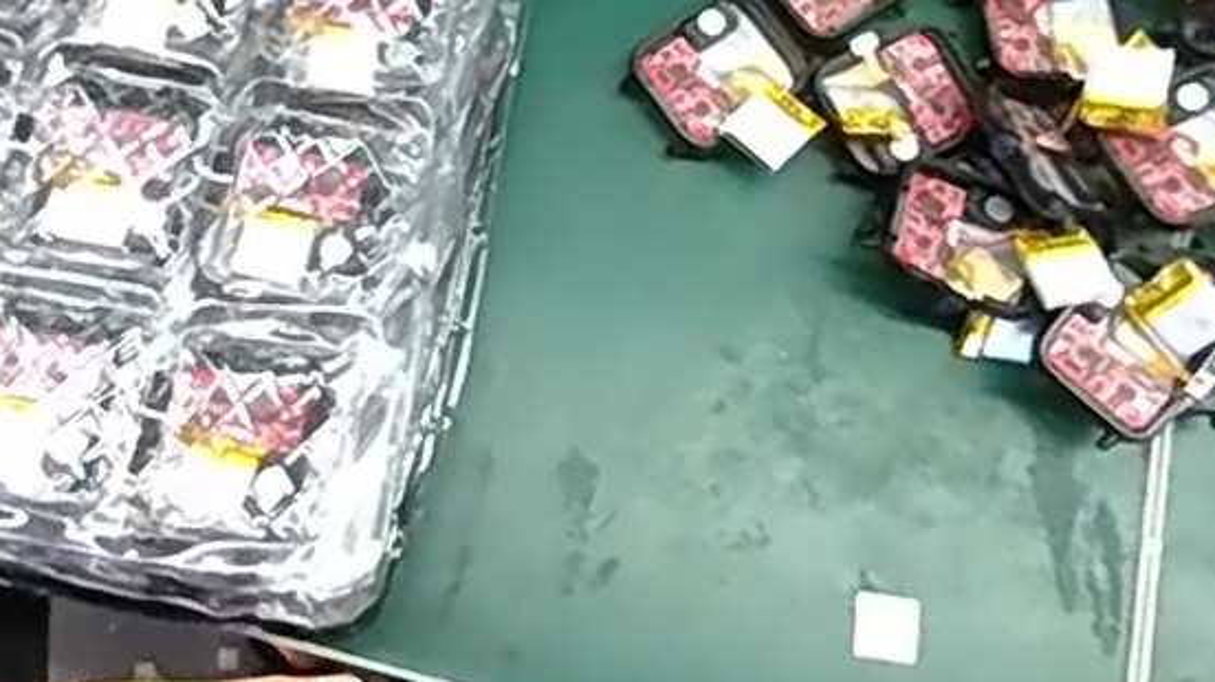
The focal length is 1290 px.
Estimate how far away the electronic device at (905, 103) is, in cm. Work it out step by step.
Edge pixels: (831, 124), (963, 67)
Physical size: about 4.0 cm
Size in the image = sqrt((963 - 831)^2 + (124 - 67)^2) = 144 px
Depth = focal length * physical size / size in the image = 1290 * 4.0 / 144 = 35.8 cm
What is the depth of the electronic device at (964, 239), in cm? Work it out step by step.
Edge pixels: (883, 234), (1016, 234)
Physical size: about 3.4 cm
Size in the image = 1016 - 883 = 133 px
Depth = focal length * physical size / size in the image = 1290 * 3.4 / 133 = 33.0 cm
